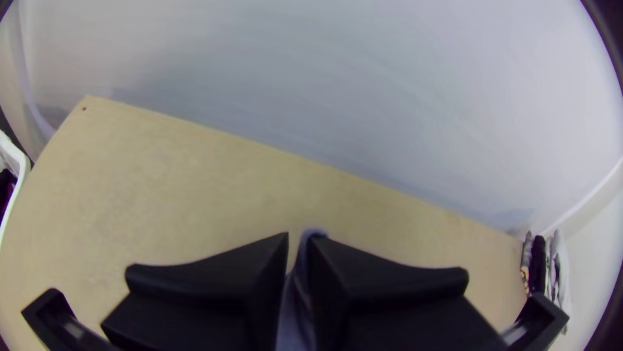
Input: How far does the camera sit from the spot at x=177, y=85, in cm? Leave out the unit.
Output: 27.8
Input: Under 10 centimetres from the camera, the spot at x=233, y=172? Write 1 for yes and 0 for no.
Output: 0
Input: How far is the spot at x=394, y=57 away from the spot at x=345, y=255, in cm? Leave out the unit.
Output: 25.1
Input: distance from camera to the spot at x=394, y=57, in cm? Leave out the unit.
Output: 22.0
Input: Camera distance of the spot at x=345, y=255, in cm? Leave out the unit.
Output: 6.4
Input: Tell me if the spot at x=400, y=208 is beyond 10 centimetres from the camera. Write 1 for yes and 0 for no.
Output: 1
